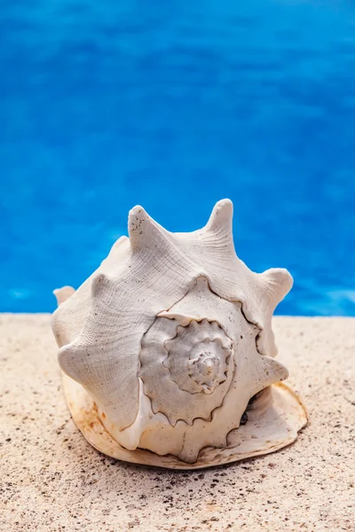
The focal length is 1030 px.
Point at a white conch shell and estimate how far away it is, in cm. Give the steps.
Location: (175, 348)
Endpoints: (132, 210), (212, 463)
Apparent span = sqrt((212 - 132)^2 + (463 - 210)^2) = 265 px
True span: about 16.0 cm
Distance from the camera = focal length * true span / apparent span = 1030 * 16.0 / 265 = 62.2 cm
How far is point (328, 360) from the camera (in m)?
0.780
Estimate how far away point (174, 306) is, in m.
0.610
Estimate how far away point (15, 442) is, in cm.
66.4
